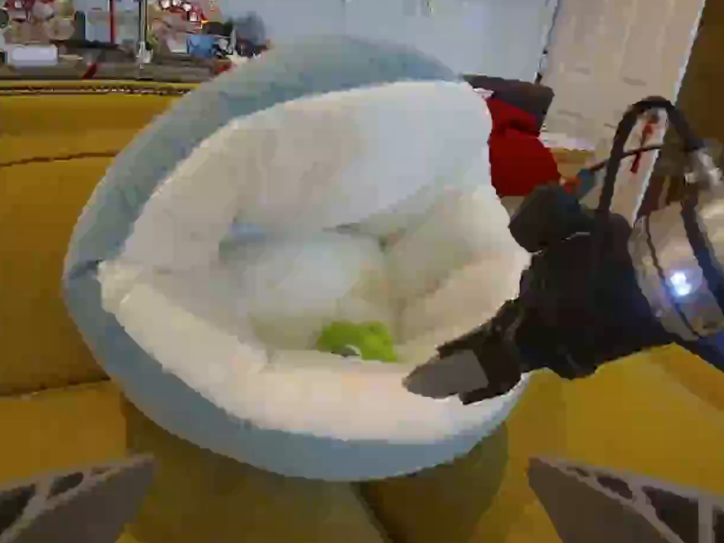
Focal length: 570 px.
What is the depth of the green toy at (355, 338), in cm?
57.0
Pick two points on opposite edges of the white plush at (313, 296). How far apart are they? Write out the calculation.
Physical span ≈ 24.3 cm
Edge pixels: (313, 94), (313, 433)
Span in the image = 433 − 94 = 339 px
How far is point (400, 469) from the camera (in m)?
0.44
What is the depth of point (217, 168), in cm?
38.2
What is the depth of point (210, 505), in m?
0.46
